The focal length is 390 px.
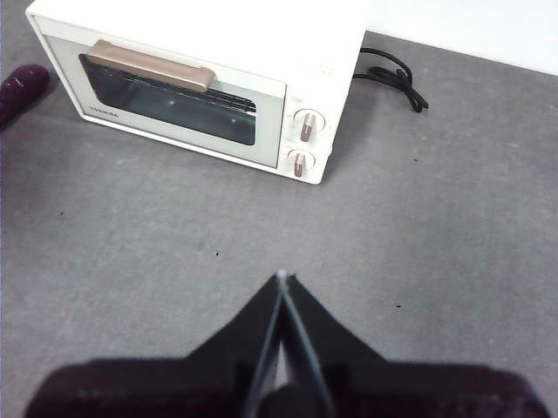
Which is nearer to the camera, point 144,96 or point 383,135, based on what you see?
point 144,96

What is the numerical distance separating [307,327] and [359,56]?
73.9 centimetres

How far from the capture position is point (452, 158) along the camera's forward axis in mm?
647

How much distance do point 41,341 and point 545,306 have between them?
0.64 metres

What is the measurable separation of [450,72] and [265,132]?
0.45 meters

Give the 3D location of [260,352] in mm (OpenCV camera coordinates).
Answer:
(-5, 30, 81)

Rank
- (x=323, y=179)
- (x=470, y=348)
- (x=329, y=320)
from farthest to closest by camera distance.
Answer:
1. (x=323, y=179)
2. (x=470, y=348)
3. (x=329, y=320)

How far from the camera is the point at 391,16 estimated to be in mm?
754

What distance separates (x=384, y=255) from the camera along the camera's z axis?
55.2 cm

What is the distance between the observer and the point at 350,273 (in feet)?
1.75

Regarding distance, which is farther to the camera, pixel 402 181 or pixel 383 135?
pixel 383 135

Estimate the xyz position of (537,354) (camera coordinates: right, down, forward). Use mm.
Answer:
(323, 189, 505)

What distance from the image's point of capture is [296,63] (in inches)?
16.70

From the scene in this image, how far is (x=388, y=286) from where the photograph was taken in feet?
1.74

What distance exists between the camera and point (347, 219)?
57.5 centimetres

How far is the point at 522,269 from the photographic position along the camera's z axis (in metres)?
0.56

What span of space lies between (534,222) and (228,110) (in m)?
0.48
